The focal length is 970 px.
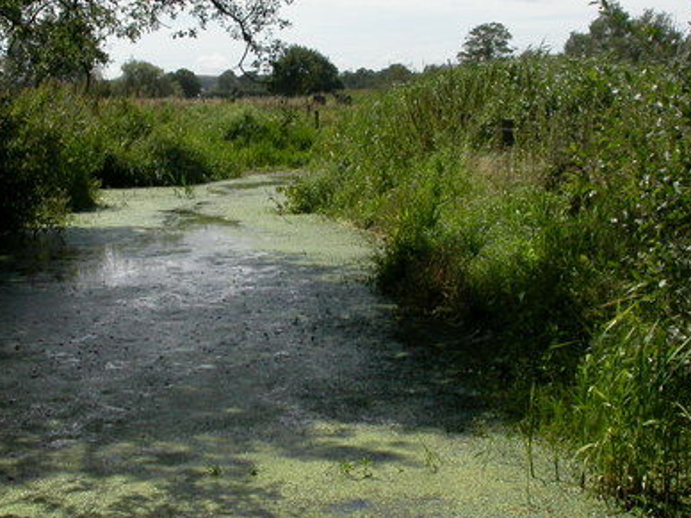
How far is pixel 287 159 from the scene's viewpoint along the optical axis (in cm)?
1763

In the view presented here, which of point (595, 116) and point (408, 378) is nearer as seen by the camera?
point (408, 378)

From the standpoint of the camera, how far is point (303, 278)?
22.7 feet

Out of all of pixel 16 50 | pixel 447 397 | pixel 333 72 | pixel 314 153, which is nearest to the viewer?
pixel 447 397

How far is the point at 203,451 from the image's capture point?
364cm

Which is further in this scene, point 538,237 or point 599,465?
point 538,237

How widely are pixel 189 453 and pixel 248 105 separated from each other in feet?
57.3

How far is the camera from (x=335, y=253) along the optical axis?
7.92 metres

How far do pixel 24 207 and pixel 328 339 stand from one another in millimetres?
4009

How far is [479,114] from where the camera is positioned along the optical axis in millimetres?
8617

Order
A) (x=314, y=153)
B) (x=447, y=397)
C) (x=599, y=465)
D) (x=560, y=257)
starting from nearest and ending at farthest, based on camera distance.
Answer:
(x=599, y=465) < (x=447, y=397) < (x=560, y=257) < (x=314, y=153)

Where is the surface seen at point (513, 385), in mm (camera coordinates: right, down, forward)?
(752, 564, 4409)

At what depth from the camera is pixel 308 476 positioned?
3.43 metres

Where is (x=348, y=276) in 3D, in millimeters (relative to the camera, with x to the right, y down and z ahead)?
(17, 126, 6986)

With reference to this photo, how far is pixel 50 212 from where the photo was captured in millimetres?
8510

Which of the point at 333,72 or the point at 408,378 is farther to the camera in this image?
the point at 333,72

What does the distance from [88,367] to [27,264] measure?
9.89 feet

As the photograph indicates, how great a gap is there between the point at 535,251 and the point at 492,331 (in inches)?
21.6

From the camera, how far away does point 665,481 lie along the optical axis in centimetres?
316

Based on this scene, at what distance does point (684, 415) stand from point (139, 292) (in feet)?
13.1

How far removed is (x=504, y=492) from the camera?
10.9 feet

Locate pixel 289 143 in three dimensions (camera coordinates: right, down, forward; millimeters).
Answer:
(-1079, -2224, 18439)

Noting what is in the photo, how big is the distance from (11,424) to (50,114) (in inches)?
280
